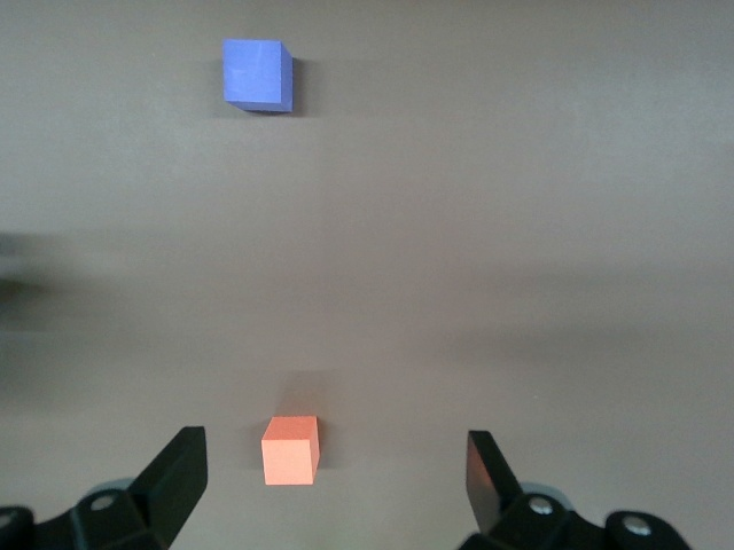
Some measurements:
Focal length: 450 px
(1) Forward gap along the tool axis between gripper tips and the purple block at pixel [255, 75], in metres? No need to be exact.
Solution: 0.32
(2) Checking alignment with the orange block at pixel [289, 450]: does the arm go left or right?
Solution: left
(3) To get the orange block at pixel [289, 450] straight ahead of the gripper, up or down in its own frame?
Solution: down
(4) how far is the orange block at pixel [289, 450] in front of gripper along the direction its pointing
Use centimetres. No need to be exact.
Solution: 36
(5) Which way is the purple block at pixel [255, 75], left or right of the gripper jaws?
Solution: left
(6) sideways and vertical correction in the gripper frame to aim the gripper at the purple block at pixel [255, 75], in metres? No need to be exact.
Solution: left: 0.10 and up: 0.23
